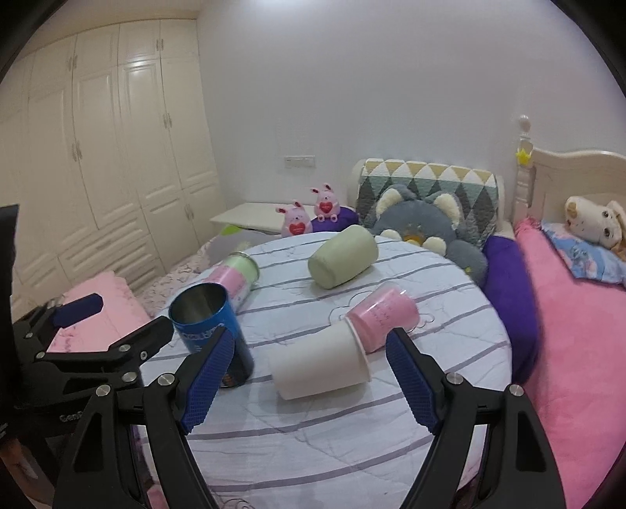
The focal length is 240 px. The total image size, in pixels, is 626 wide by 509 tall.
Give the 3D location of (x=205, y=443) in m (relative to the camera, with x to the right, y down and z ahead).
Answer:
(-0.105, 0.179, 0.182)

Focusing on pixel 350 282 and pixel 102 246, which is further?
pixel 102 246

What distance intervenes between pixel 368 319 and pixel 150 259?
1.951 m

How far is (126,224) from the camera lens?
1421 millimetres

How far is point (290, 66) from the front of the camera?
111.1cm

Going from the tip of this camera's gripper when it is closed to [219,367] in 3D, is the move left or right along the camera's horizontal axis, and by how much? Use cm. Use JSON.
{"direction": "left", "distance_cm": 4.0}

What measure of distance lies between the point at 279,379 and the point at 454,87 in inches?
50.16

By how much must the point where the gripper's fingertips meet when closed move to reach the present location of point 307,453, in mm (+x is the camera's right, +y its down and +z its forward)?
(-2, 131, 44)

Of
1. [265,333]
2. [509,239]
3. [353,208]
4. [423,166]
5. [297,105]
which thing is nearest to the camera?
[265,333]

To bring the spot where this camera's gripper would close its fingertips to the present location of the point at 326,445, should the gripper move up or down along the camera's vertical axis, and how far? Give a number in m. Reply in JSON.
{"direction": "down", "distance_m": 0.125}

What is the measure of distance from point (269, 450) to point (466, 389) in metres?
0.196

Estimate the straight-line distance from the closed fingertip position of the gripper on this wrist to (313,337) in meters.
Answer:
0.104

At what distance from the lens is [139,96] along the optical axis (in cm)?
115.1

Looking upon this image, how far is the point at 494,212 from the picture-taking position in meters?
0.758

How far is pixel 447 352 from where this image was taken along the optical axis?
0.795ft

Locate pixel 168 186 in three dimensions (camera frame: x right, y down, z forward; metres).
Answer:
(-1.141, -0.667, 1.644)

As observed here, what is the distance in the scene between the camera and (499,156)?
2.519 feet

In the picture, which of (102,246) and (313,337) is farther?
(102,246)

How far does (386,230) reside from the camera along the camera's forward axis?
92.4 cm

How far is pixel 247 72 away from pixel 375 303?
1.847 m

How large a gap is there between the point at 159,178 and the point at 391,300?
6.478 feet

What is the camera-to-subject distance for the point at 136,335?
0.358 feet

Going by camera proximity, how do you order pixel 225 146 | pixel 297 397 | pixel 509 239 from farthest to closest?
1. pixel 225 146
2. pixel 509 239
3. pixel 297 397

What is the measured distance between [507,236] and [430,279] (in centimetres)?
71.5

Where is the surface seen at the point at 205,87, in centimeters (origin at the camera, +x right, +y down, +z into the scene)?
(-90.7, -159.7, 154.8)

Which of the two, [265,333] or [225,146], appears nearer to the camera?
[265,333]

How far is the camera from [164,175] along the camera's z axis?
1.596m
